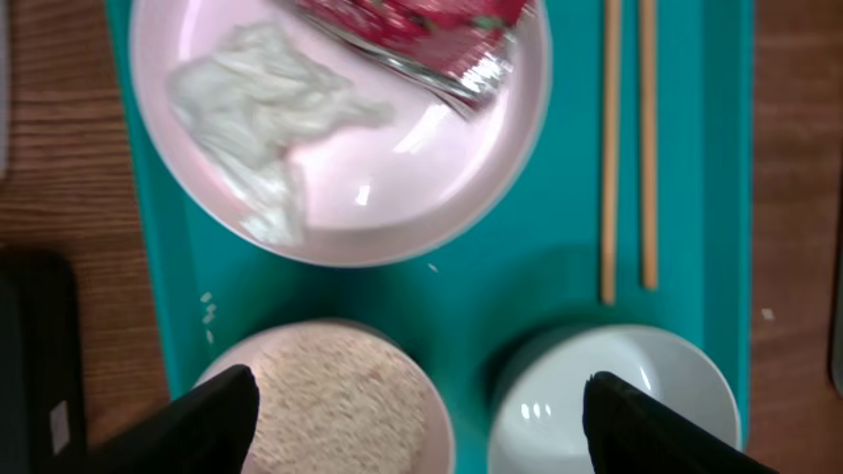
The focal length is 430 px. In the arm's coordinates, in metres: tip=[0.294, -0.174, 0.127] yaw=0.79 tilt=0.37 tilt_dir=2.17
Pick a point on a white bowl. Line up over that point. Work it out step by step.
White bowl: at (540, 443)
Where the gripper would land: (402, 279)
Gap right in the picture ≈ 0.078 m
Gap up in the picture ≈ -0.093 m
Picture right, in the arm's axes = (cos(yaw), sin(yaw)) = (cos(0.79), sin(0.79)) = (0.704, 0.710)
Picture up, in the arm's axes = (-sin(yaw), cos(yaw)) = (-0.710, 0.704)
Move = gap right × picture right + gap up × picture up = 0.078 × (0.704, 0.710) + (-0.093) × (-0.710, 0.704) = (0.121, -0.010) m
New position = tip + move = (0.294, -0.174) + (0.121, -0.010) = (0.415, -0.184) m
Distance to move = √(0.121² + (-0.010)²) = 0.121 m
Already lined up (within 0.02 m)? 0.121 ≥ 0.02, so no
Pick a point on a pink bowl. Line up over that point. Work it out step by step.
Pink bowl: at (405, 179)
Where the gripper would land: (402, 279)
Gap right in the picture ≈ 0.001 m
Gap up in the picture ≈ 0.052 m
Picture right, in the arm's axes = (cos(yaw), sin(yaw)) = (cos(0.79), sin(0.79)) = (0.704, 0.710)
Picture up, in the arm's axes = (-sin(yaw), cos(yaw)) = (-0.710, 0.704)
Move = gap right × picture right + gap up × picture up = 0.001 × (0.704, 0.710) + 0.052 × (-0.710, 0.704) = (-0.036, 0.037) m
New position = tip + move = (0.294, -0.174) + (-0.036, 0.037) = (0.258, -0.137) m
Distance to move = √((-0.036)² + 0.037²) = 0.052 m
Already lined up (within 0.02 m)? 0.052 ≥ 0.02, so no
